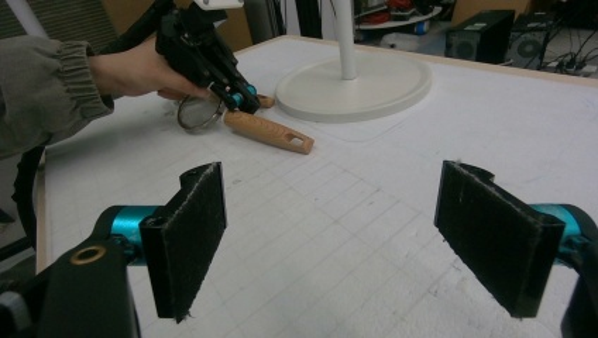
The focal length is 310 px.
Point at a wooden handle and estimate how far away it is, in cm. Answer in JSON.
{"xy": [272, 131], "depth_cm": 32.5}
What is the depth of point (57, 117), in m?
0.34
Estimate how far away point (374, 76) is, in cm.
40.4
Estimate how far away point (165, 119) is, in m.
0.45
